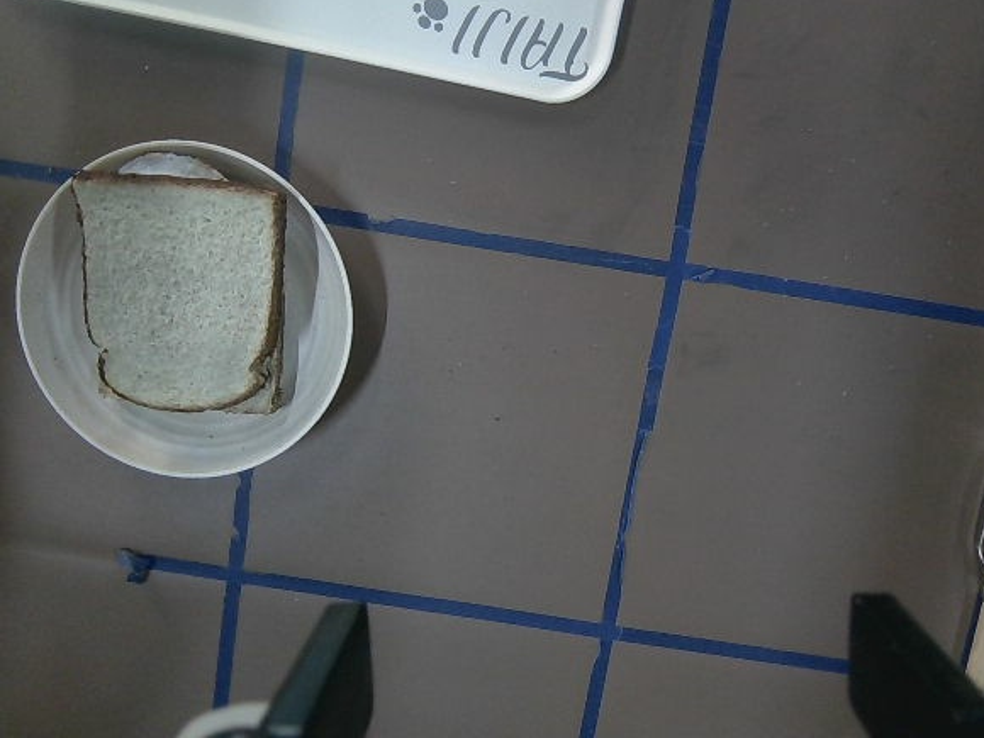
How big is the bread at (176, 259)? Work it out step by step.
True span ≈ 13.7 cm
Endpoints: (173, 409), (179, 178)
Apparent span = √((179 - 173)² + (409 - 178)²) = 231 px
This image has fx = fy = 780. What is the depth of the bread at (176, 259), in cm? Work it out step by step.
Depth = focal length × true span / apparent span = 780 × 13.7 / 231 = 46.3 cm
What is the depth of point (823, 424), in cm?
49.6
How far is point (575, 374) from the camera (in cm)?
49.3
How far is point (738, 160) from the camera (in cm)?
47.4
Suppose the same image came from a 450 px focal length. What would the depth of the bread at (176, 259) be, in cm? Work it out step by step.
Depth = focal length × true span / apparent span = 450 × 13.7 / 231 = 26.7 cm
